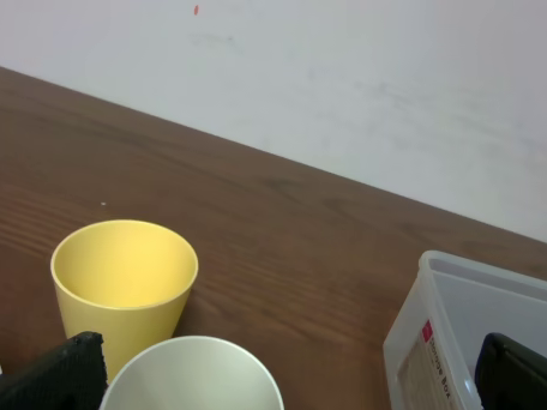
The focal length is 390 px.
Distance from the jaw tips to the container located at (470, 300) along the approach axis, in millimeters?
roughly 186 mm
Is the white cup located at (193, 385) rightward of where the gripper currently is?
nope
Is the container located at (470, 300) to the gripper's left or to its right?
right
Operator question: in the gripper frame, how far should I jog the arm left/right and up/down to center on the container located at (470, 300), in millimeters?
right: 145 mm and down: 127 mm
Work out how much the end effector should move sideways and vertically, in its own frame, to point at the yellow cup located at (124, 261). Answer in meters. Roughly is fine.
left: 0.11 m and down: 0.07 m
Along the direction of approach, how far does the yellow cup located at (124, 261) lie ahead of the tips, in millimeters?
roughly 152 mm
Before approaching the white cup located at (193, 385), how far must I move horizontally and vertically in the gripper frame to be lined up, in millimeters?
left: 52 mm and down: 97 mm
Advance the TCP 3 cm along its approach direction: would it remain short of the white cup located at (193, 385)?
yep
